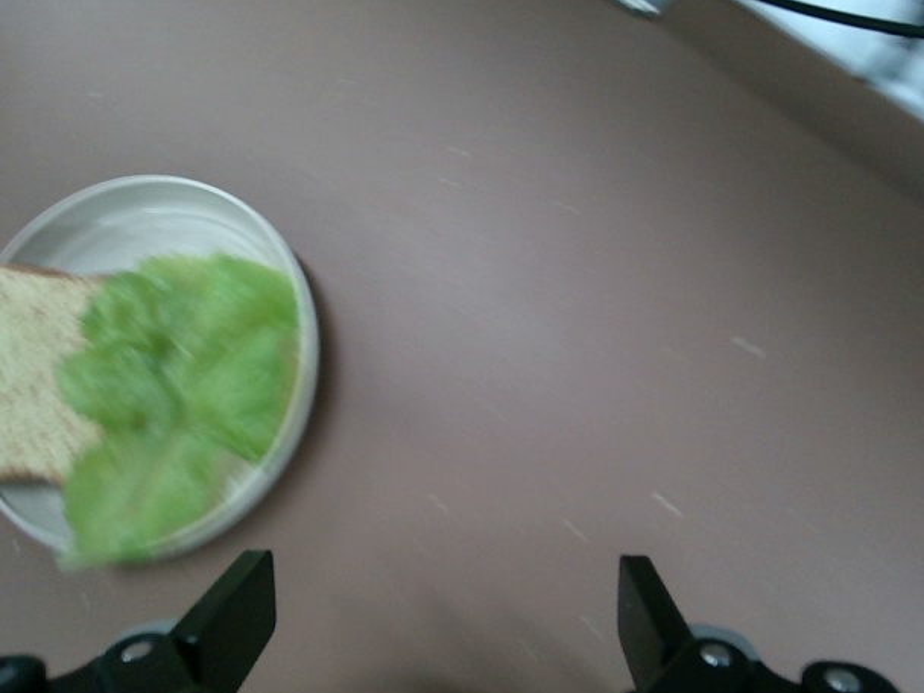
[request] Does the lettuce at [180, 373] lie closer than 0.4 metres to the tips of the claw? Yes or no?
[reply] Yes
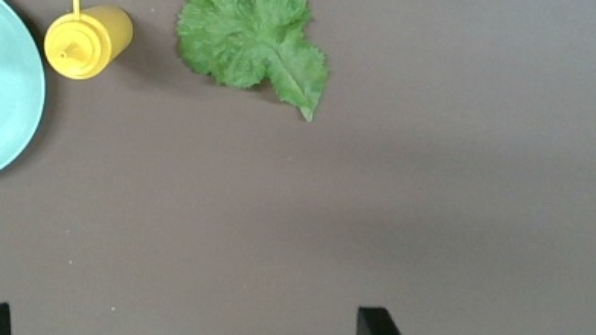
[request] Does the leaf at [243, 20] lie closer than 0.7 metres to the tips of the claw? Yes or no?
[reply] Yes
